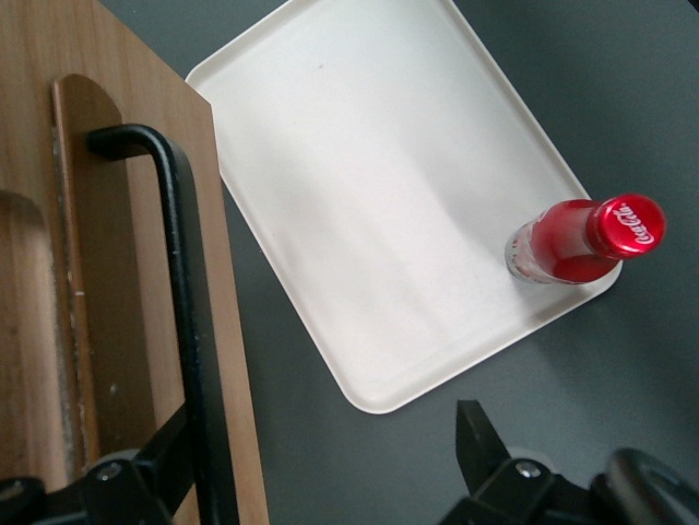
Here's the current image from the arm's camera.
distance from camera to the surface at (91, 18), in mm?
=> 156 millimeters
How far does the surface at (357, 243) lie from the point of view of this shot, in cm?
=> 39 centimeters
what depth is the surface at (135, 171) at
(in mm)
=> 164 millimeters
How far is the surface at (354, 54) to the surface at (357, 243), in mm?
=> 183 millimeters
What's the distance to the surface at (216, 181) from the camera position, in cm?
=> 23 centimeters
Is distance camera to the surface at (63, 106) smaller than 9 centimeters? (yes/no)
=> No
